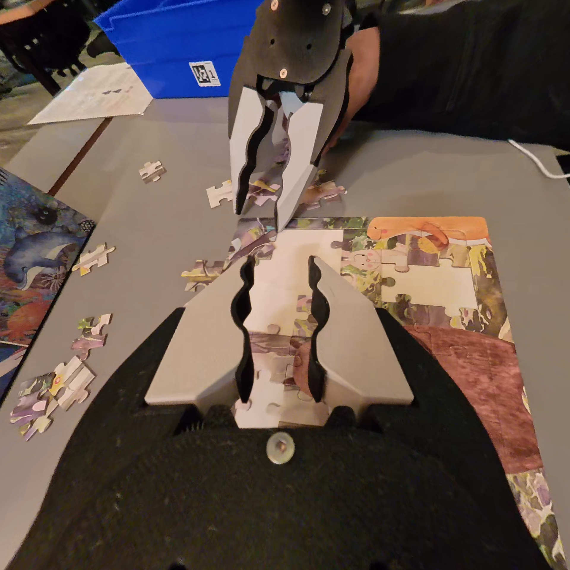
From the surface at (89, 226), how far is the blue bin located at (185, 46)? I need it in millimeters.
=> 273
From the partly assembled jigsaw puzzle located at (308, 246), how far is the paper sheet located at (98, 95)? I need it in millimeters.
=> 584
From the surface at (503, 118), how far is the surface at (408, 352)? I need it in millimeters.
=> 269
From the surface at (75, 161), how far is the surface at (155, 175)? I need it in millimeters.
=> 178
From the surface at (360, 336), how far is the surface at (65, 133)? I need it in millimeters.
=> 623
Camera-to-paper sheet located at (98, 95) range? I need it in millimeters.
=> 477
So how far away from us is the blue bin located at (185, 46) in this picture? I need it in millimeters.
=> 322
The partly assembled jigsaw puzzle located at (308, 246) is how far from the camera? I need it in millimeters.
=> 216
